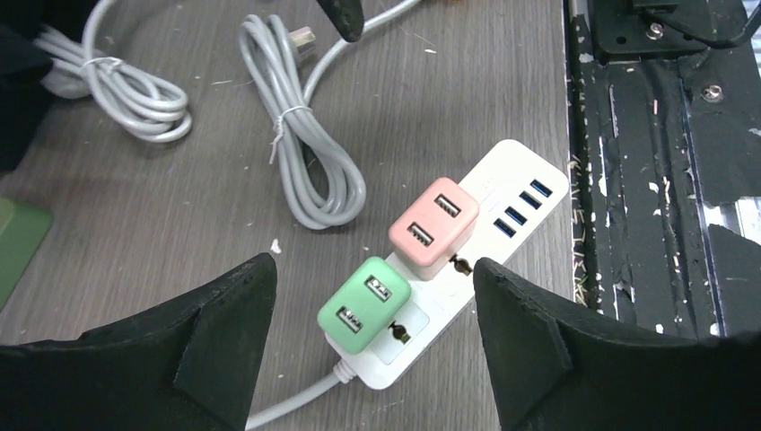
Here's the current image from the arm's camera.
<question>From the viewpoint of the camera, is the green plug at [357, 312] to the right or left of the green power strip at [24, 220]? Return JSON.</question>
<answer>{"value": "right"}</answer>
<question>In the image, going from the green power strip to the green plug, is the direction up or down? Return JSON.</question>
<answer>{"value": "down"}</answer>
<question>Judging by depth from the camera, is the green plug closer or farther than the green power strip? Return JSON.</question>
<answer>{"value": "closer"}</answer>
